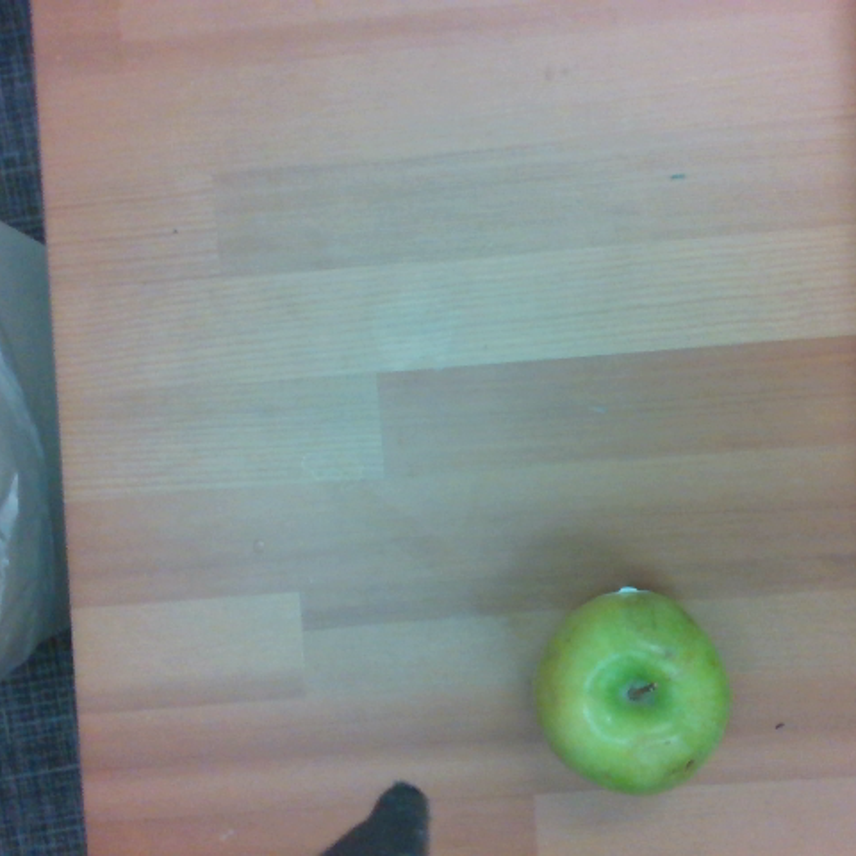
| the apple near (633, 691) width (real) | 6.5 centimetres |
